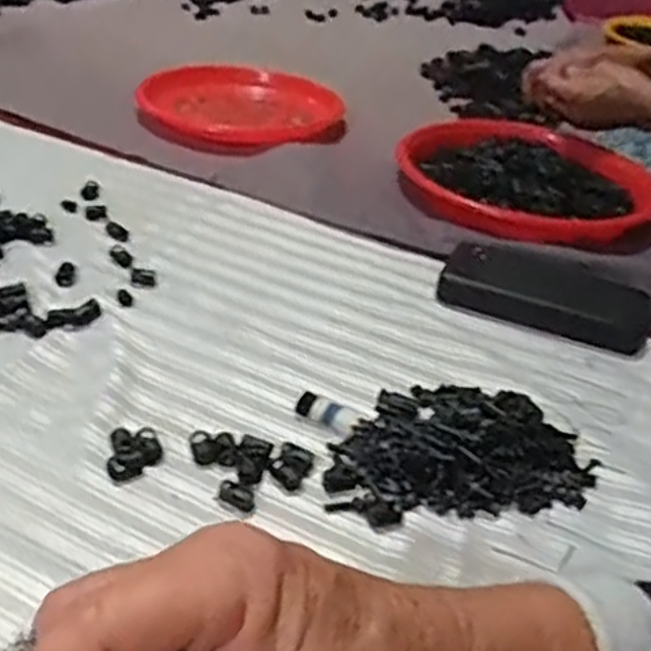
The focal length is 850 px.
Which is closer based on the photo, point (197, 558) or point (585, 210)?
point (197, 558)

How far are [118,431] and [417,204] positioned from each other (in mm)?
377

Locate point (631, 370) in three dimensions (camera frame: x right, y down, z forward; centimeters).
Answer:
(20.2, 3.1, 57.8)

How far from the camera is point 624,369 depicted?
1.898 feet

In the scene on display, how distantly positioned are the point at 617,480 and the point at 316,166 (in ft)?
1.393

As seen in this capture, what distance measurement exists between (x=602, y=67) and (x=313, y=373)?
395mm

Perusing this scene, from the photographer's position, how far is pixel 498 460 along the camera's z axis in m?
0.484

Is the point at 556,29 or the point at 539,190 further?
the point at 556,29

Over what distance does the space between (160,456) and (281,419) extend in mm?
80

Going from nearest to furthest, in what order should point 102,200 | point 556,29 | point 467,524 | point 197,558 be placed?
point 197,558
point 467,524
point 102,200
point 556,29

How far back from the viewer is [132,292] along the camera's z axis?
0.609 m

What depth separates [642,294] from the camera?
63.6 centimetres

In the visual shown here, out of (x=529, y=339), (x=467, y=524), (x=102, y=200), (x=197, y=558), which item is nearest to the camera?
(x=197, y=558)

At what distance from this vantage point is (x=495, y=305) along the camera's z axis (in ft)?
2.038

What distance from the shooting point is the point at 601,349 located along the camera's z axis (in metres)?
0.595

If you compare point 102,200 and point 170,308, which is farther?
point 102,200

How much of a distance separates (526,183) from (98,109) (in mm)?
783

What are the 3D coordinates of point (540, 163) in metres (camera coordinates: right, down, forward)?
(0.186, -0.140, 0.767)

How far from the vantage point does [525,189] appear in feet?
2.451

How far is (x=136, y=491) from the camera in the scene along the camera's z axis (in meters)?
0.451

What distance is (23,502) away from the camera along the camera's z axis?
43.4 centimetres

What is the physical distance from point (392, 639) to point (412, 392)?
0.333 m

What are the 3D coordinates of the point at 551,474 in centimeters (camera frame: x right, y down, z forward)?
(12.8, 8.5, 49.0)
